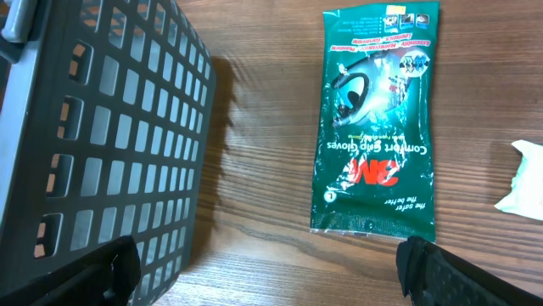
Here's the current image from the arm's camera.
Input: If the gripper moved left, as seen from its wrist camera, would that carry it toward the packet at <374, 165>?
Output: no
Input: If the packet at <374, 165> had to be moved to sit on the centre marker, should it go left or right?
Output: left
